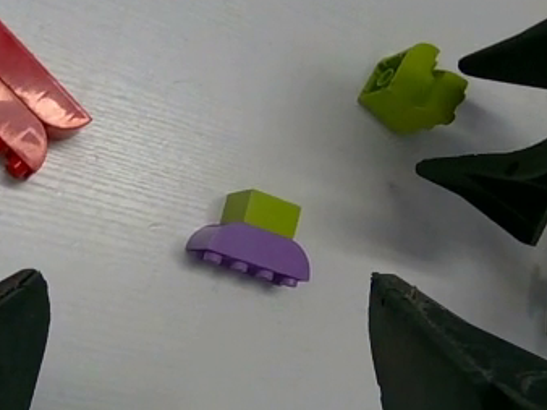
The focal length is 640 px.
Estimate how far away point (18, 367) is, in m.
0.129
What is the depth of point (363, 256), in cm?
40.4
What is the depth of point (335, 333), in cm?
39.2
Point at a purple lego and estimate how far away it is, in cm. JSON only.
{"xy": [243, 248], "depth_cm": 33.5}
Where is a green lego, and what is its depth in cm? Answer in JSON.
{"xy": [411, 96], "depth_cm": 38.5}
